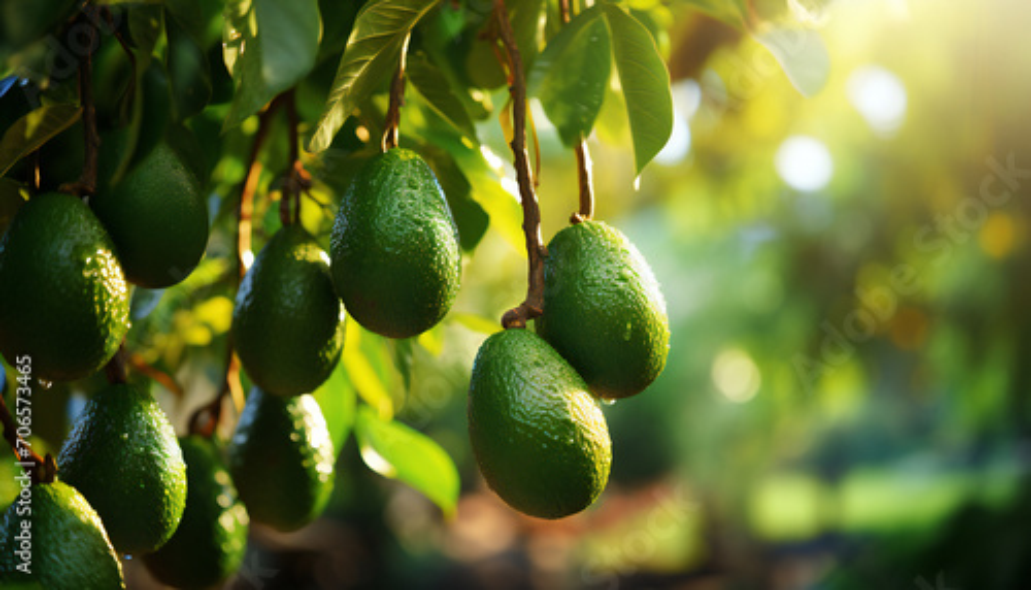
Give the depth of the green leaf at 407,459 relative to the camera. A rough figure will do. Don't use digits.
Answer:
nine hundred sixty-nine millimetres
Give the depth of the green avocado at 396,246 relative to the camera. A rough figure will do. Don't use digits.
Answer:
six hundred seventy millimetres
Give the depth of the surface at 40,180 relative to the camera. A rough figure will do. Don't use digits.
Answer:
seven hundred millimetres
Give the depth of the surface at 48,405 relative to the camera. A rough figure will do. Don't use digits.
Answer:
eight hundred ninety-five millimetres
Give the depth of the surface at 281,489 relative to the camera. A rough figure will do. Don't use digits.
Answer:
seven hundred eighty-two millimetres
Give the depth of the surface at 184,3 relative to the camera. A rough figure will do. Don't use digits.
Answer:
six hundred fifty-seven millimetres
